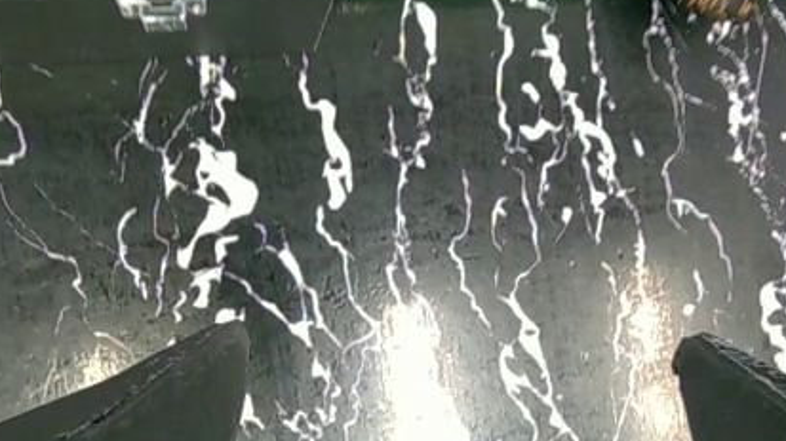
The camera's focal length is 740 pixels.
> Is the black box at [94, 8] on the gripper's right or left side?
Left, I think.
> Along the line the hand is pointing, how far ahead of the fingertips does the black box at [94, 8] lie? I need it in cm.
That'd be 16.1 cm.
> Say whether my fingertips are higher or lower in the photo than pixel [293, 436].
The fingertips are higher in the photo.
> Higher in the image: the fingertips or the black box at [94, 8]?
The black box at [94, 8] is higher in the image.
